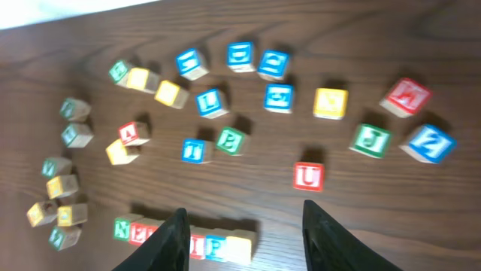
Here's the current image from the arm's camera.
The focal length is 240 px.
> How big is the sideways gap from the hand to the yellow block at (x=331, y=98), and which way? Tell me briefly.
10.5 centimetres to the right, roughly.
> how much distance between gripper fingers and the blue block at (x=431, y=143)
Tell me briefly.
The fingertips are 24.7 centimetres from the blue block at (x=431, y=143).
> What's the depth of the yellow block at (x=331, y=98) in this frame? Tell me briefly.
It's roughly 27.7 centimetres from the lens.
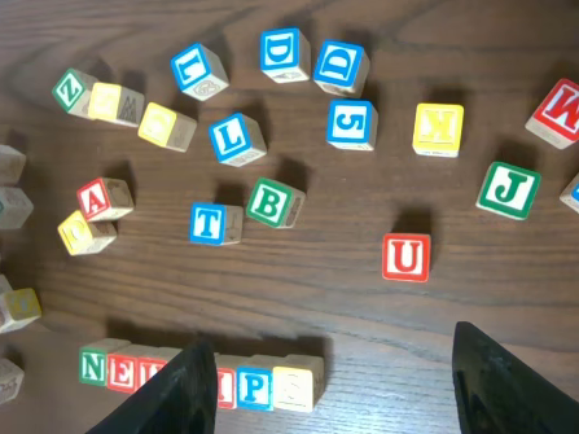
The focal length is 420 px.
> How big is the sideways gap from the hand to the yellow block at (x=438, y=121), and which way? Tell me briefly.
7.6 centimetres to the right, roughly.
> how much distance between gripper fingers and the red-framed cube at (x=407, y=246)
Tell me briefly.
The fingertips are 19.5 centimetres from the red-framed cube at (x=407, y=246).
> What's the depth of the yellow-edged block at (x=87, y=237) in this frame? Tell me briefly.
It's roughly 36.1 centimetres from the lens.
